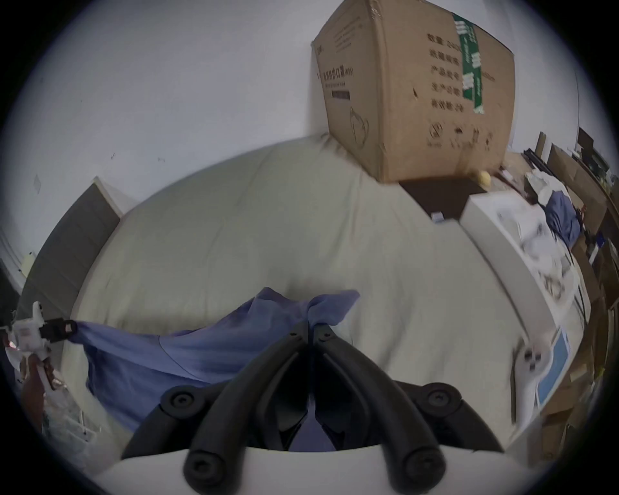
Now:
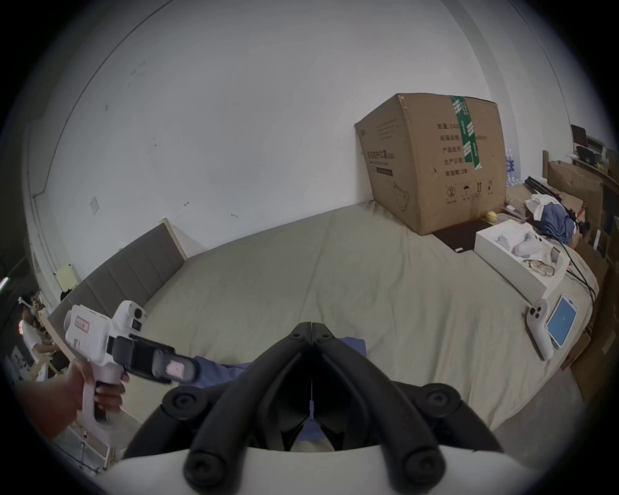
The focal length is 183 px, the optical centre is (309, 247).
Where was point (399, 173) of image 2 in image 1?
[359, 95]
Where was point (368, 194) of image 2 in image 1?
[322, 127]
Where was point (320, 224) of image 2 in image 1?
[254, 161]
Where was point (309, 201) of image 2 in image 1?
[247, 133]
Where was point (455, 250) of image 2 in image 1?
[430, 217]
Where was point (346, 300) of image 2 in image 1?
[243, 290]
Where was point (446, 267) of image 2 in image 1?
[414, 246]
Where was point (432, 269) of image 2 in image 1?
[390, 246]
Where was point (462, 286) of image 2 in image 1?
[435, 288]
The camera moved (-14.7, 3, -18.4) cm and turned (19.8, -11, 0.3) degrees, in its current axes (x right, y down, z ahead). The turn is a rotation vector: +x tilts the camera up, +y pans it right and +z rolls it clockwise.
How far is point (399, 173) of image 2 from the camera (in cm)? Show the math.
Match in image 1: (359, 95)
Lens distortion: too large to triangulate
Depth by eye: about 61.3 cm
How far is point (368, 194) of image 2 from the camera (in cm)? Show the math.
Match in image 1: (322, 127)
Lens distortion: too large to triangulate
Depth by eye: about 112.1 cm
